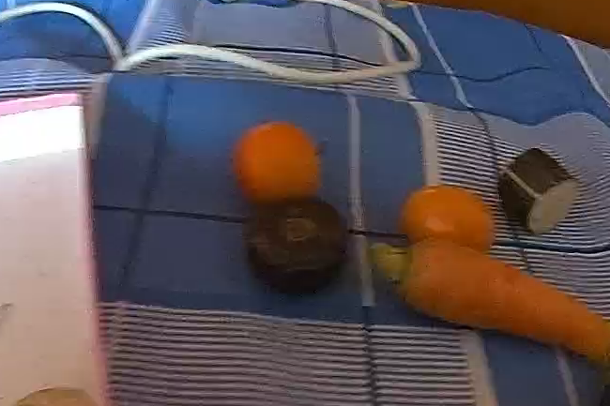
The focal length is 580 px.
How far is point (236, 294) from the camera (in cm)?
21.7
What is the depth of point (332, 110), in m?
0.28
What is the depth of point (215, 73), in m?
0.28
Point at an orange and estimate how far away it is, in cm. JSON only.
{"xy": [278, 164], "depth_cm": 23.1}
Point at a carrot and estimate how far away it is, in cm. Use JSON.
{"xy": [449, 282], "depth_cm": 20.7}
